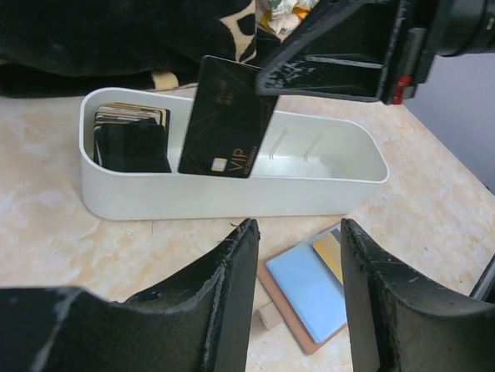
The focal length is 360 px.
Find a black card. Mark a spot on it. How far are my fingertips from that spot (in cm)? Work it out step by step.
Where the fingertips would meet: at (298, 227), depth ≈ 14.9 cm
Black card: at (229, 115), depth ≈ 23.0 cm
Ahead = object depth - fingertip depth = 23.0 - 14.9 = 8.1 cm
Right of the fingertips ≈ -4.4 cm
Down from the fingertips ≈ -6.1 cm
Distance = √(ahead² + right² + down²) = √(8.1² + (-4.4)² + (-6.1)²) = 11.1 cm
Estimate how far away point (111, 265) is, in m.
0.318
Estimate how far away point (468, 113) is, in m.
0.770
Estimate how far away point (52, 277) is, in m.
0.291
